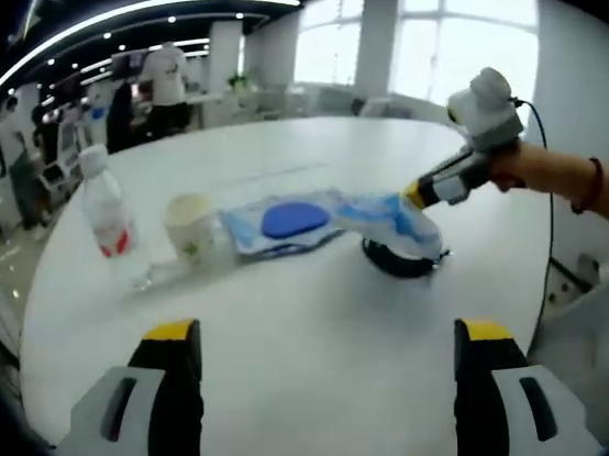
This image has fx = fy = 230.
From where the picture was taken, pixel <201, 273> is about 27 cm away.
Pixel <140, 215> sits 36 cm from the camera.
The distance separating pixel <328, 390> and pixel <371, 107> is roughly 148 cm.
